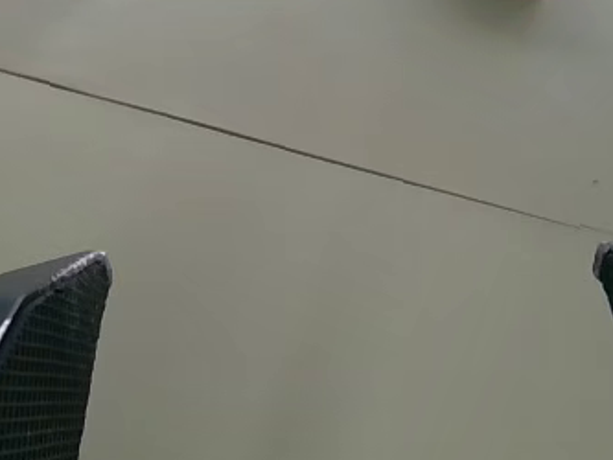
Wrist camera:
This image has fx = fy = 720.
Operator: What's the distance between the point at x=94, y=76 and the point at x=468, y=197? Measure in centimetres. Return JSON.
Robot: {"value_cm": 18.6}
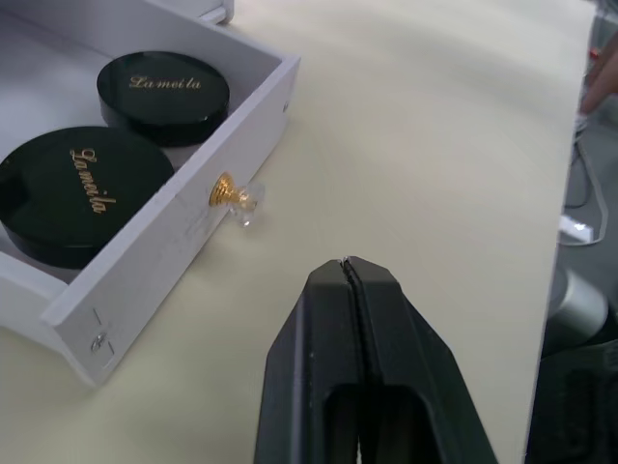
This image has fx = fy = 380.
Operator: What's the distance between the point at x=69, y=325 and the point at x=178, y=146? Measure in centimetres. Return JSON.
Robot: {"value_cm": 9.0}
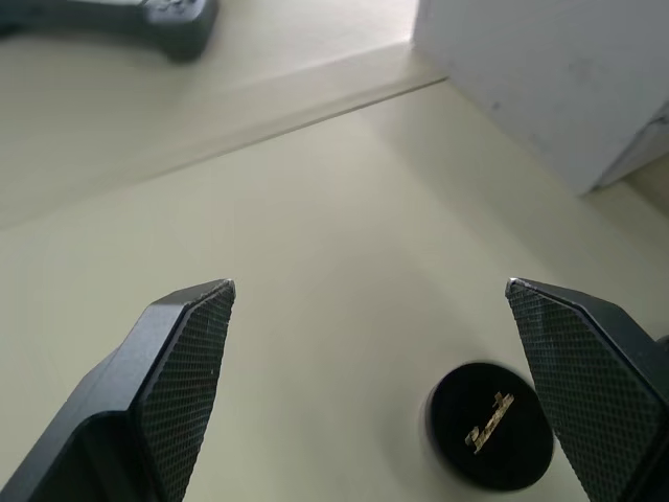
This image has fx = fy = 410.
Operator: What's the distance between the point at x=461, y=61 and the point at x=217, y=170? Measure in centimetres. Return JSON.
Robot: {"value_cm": 19.3}
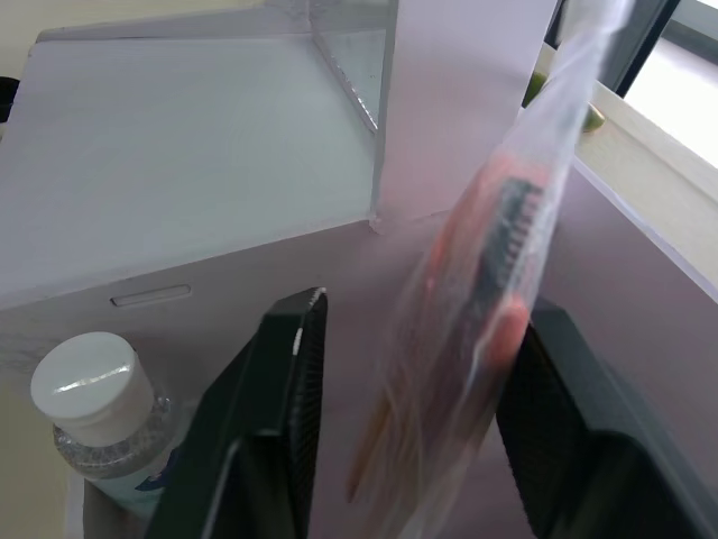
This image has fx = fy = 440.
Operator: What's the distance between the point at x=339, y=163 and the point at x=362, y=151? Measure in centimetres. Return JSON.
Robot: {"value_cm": 1.3}
